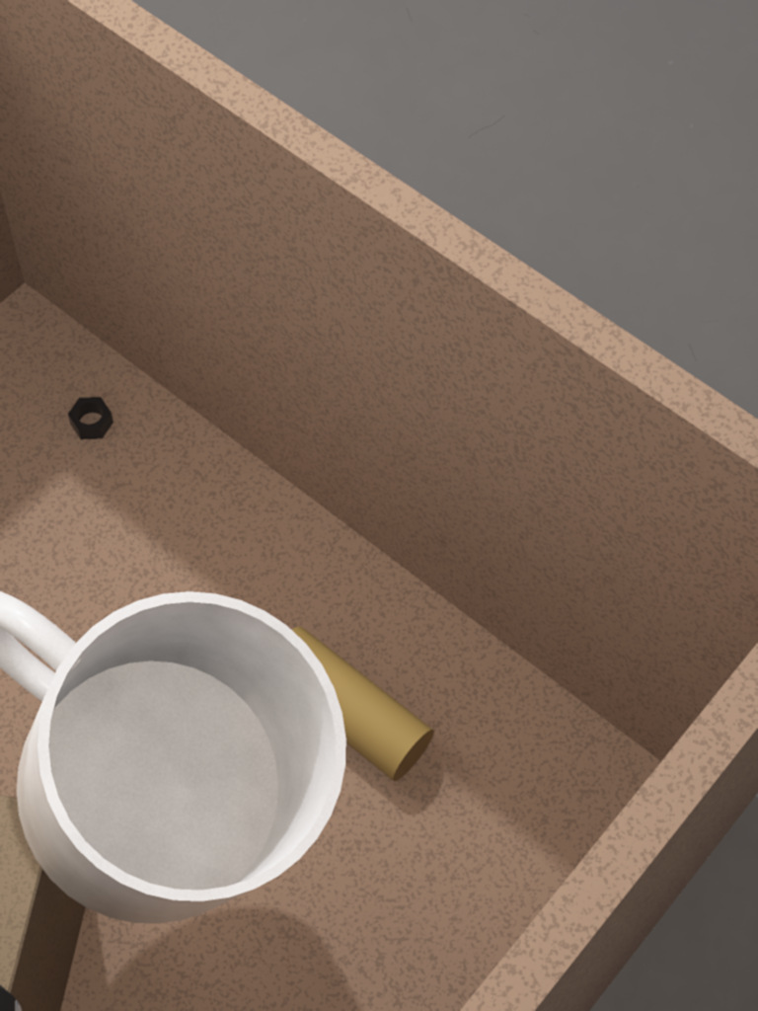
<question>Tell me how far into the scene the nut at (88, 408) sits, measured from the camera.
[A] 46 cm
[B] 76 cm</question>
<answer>B</answer>
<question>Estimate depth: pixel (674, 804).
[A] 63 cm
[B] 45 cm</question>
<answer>B</answer>
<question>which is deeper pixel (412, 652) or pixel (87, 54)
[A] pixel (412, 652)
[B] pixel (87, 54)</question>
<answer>A</answer>
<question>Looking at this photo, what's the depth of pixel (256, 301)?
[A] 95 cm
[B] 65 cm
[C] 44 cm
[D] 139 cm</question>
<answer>B</answer>
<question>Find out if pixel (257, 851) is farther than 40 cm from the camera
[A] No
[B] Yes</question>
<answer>B</answer>
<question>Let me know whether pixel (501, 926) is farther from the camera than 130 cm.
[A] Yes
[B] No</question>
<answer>B</answer>
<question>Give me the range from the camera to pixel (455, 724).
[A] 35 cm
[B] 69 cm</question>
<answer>B</answer>
